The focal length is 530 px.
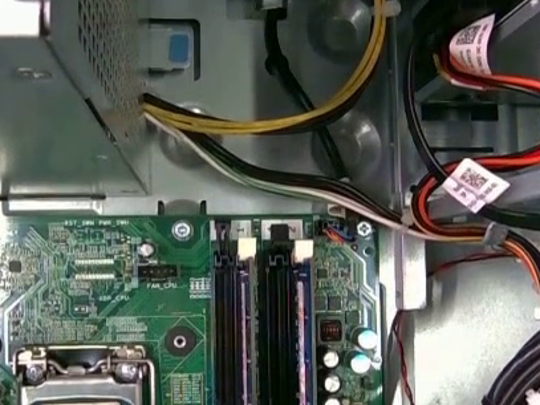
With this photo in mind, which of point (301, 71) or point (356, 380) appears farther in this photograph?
point (301, 71)

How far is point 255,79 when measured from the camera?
0.229 metres

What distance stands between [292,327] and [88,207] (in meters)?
0.094

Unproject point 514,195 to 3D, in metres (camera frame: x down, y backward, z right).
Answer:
(-0.001, -0.147, 0.065)

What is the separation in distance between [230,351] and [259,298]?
0.024m

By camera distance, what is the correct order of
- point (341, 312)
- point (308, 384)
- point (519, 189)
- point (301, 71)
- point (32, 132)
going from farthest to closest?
point (301, 71) > point (341, 312) > point (308, 384) > point (519, 189) > point (32, 132)

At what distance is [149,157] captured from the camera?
0.217 metres

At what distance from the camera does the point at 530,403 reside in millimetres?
164

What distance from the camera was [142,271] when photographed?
195mm

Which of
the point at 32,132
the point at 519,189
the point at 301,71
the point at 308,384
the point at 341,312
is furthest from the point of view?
the point at 301,71

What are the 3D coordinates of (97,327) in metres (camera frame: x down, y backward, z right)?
(0.049, -0.197, -0.067)

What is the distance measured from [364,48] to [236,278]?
116 millimetres

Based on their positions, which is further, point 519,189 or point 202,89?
point 202,89

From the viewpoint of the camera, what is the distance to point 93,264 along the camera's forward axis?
200mm

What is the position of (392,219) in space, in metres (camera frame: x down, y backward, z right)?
(0.007, -0.207, 0.047)

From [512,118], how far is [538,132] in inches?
0.49

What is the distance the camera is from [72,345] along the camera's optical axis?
0.191 meters

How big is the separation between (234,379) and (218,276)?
4.0cm

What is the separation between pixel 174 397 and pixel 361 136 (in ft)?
0.439

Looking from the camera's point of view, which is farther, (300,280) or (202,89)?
(202,89)

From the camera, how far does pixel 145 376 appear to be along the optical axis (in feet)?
0.638

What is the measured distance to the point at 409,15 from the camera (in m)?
0.235

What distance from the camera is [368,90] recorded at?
0.779 ft
